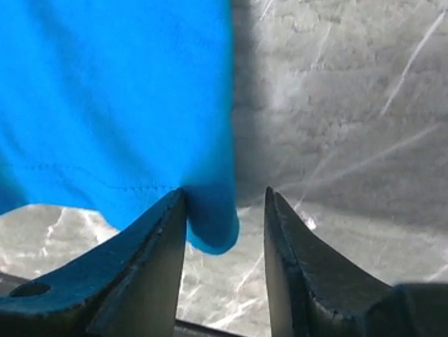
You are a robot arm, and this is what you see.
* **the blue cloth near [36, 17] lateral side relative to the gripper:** Left
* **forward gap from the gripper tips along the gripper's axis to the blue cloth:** 0.03 m
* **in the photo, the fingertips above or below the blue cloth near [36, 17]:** Below
